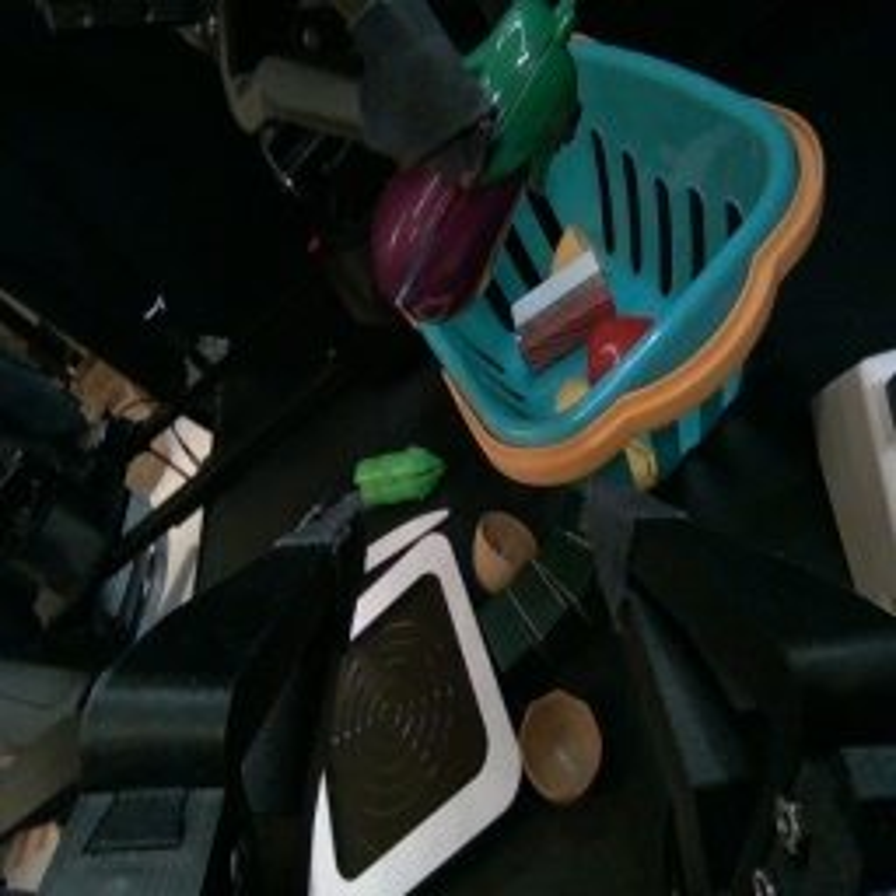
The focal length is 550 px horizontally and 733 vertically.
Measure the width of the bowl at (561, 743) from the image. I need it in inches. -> Something like 1.9 in.
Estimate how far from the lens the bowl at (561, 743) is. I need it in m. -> I'd estimate 0.343 m.
